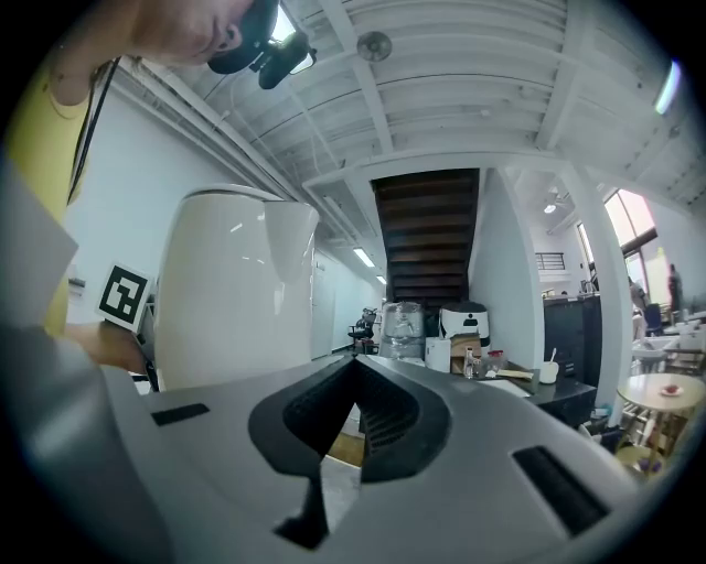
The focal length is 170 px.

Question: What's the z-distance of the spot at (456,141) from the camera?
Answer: 1.24 m

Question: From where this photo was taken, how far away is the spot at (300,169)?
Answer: 1.91 m

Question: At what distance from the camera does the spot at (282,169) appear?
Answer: 1.89 m

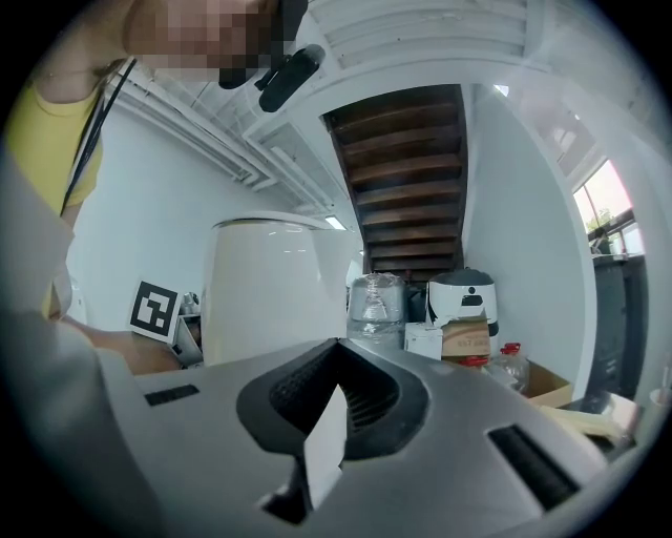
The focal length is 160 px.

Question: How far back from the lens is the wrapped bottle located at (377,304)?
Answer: 1.37 m

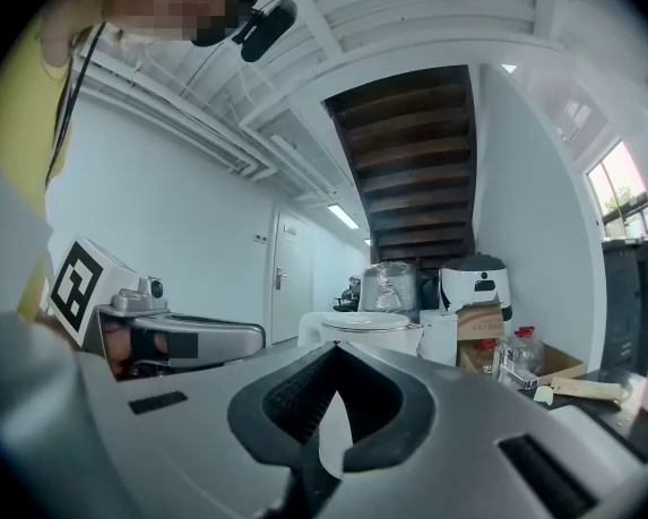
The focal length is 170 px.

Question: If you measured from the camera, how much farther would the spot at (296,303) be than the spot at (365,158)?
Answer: 1.26 m

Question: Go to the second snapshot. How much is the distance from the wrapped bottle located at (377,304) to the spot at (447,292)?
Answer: 0.60 m

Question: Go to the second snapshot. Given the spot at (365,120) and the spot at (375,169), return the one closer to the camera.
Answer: the spot at (365,120)

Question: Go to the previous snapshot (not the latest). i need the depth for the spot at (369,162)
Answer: 1.52 m

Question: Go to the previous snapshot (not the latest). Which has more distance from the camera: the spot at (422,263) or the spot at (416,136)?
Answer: the spot at (422,263)

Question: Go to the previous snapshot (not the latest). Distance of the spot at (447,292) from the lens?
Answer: 1.10 m

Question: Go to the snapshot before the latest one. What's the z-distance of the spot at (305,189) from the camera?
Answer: 2.18 m

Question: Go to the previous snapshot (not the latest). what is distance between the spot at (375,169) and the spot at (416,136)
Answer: 0.54 m

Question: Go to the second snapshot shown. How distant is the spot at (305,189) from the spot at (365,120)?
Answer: 1.28 m

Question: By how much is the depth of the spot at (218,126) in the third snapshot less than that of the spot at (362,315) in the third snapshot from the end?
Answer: 3.63 m

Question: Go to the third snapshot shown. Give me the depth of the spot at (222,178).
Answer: 1.87 m

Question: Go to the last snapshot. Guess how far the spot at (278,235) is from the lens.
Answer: 2.65 m

